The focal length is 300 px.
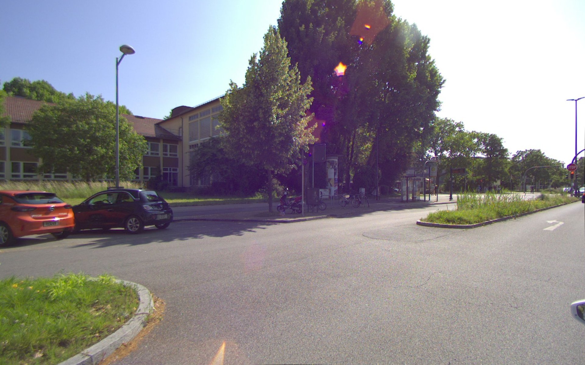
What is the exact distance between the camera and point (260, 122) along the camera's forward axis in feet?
43.5

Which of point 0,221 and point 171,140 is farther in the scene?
point 171,140

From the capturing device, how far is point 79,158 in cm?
2514

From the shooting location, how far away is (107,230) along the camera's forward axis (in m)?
10.5

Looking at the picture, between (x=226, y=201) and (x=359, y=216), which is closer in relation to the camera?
(x=359, y=216)

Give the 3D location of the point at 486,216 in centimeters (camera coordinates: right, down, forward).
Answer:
(766, 123, 1196)

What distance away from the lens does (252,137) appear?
13103mm

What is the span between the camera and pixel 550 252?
6.57m

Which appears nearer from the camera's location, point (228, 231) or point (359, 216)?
point (228, 231)

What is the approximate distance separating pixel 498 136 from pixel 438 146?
1405 cm

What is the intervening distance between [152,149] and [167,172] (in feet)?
15.7

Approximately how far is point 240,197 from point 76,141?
46.7ft

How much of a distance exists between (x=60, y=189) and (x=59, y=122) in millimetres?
7147

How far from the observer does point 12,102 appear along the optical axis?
4198 cm

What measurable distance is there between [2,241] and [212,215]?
7.79 meters

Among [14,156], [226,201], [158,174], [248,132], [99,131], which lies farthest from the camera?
[158,174]

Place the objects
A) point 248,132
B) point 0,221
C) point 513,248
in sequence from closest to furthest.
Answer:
point 513,248, point 0,221, point 248,132

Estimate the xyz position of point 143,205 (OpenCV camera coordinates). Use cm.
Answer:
(-484, 64, 961)

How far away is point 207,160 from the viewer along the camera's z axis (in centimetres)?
2912

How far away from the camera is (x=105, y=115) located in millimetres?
27144

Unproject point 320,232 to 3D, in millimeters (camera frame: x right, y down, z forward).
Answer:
(751, 1365, 8847)

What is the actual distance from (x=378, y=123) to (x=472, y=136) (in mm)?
55466

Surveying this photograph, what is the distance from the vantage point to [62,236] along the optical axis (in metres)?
9.08
